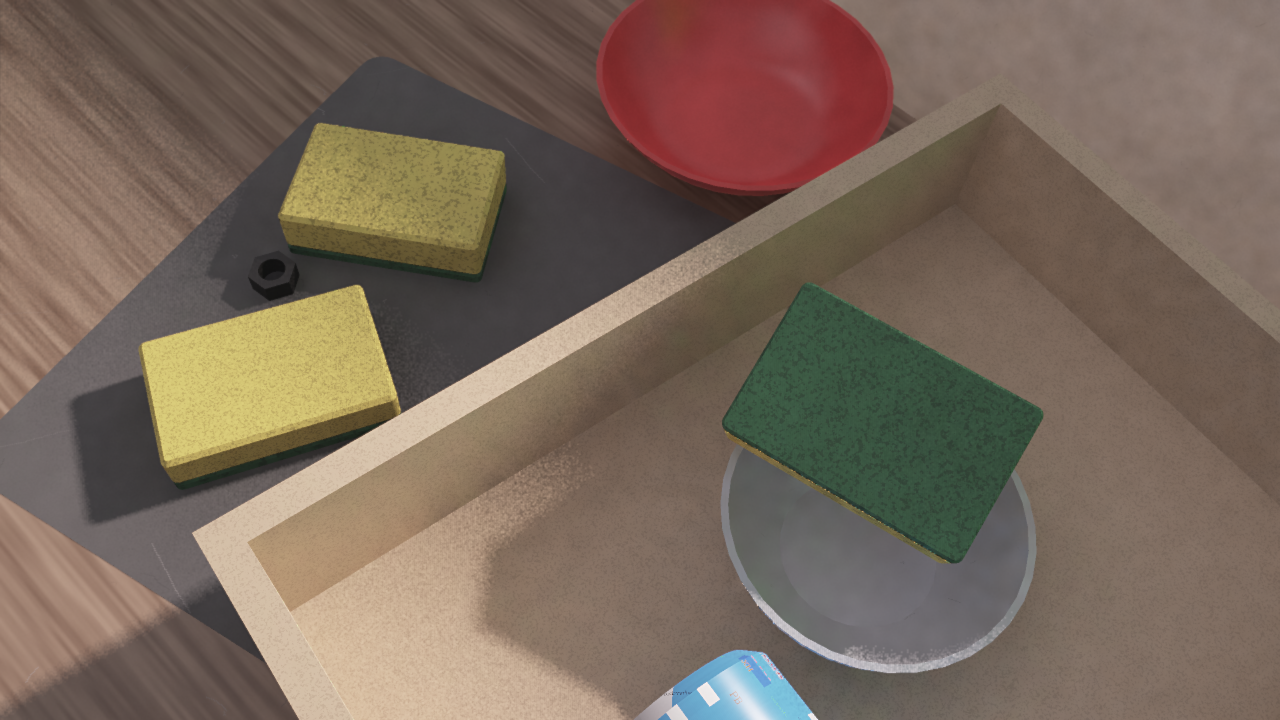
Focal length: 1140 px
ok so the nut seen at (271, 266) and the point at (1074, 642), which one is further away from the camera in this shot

the nut seen at (271, 266)

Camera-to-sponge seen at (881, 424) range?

41.7 centimeters

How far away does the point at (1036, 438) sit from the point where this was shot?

51.4 centimeters

